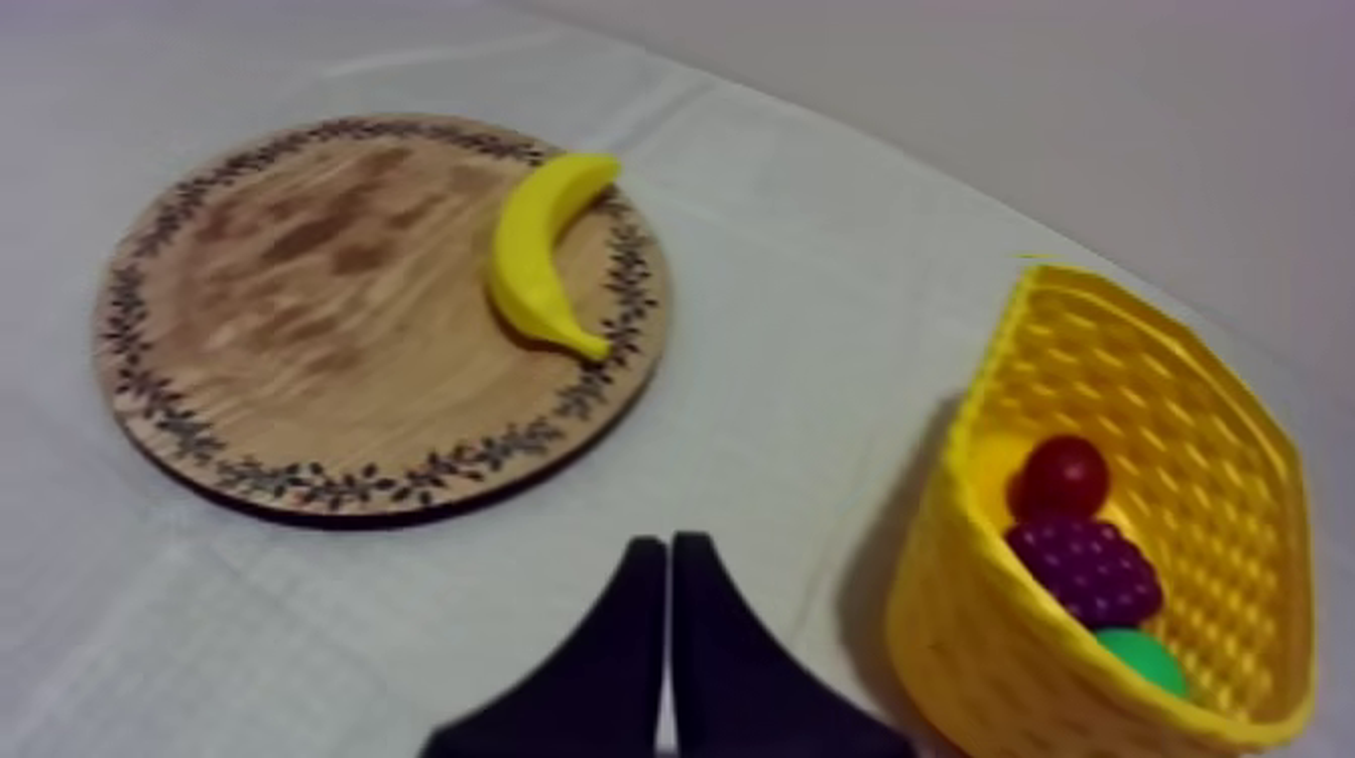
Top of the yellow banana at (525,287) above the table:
3.8 cm.
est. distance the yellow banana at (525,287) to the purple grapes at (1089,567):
27.7 cm.
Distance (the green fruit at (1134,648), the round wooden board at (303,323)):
39.0 cm.
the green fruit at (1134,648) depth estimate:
25.9 cm.
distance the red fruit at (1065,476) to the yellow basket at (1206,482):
9.0 cm.
